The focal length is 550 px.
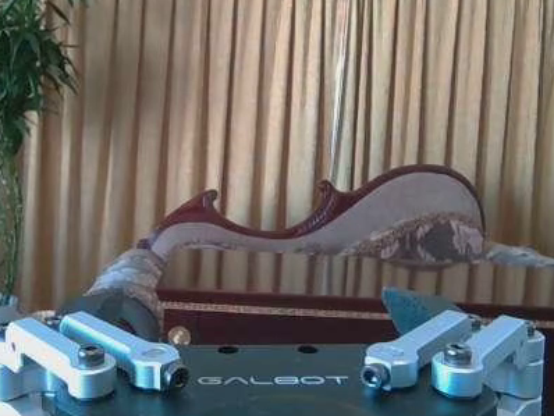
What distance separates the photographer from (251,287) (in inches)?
44.90

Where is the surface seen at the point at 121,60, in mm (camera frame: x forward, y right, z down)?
(3064, -900, -856)

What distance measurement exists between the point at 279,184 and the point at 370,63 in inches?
35.74

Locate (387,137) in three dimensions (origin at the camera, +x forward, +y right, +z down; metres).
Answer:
(3.340, 0.658, -0.430)

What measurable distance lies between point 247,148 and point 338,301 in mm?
2162

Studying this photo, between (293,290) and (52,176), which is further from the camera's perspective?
(52,176)

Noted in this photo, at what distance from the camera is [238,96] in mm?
3163

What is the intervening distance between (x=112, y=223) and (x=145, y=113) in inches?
26.59

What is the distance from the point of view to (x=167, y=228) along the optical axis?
8.607 ft

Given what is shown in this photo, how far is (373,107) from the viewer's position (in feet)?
10.84

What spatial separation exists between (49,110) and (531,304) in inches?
93.72

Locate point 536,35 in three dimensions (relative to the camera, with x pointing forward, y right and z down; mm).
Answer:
(3375, 1561, -1046)

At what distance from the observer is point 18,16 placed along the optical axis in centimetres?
239.0

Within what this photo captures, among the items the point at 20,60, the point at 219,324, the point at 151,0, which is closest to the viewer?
the point at 219,324

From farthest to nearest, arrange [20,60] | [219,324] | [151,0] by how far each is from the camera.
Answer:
1. [151,0]
2. [20,60]
3. [219,324]

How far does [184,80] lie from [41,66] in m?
0.93

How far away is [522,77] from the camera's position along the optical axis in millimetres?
3397

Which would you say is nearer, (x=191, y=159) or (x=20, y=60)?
(x=20, y=60)

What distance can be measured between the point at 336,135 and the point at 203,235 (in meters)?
1.12

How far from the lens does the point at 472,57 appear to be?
10.959ft

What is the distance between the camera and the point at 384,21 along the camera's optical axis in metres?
3.27

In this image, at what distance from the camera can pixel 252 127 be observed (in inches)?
125.53

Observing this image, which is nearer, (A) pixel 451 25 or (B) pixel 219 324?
(B) pixel 219 324
